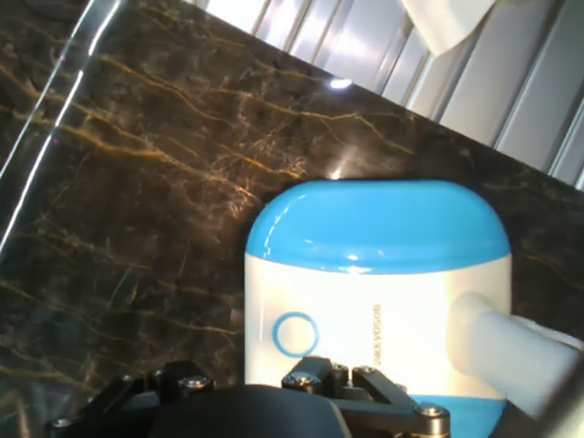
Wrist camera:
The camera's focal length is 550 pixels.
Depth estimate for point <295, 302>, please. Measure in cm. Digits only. 31.7
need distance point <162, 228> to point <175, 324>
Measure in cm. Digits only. 6.0
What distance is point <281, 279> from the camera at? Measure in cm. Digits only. 31.9
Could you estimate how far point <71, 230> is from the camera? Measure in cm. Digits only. 32.5
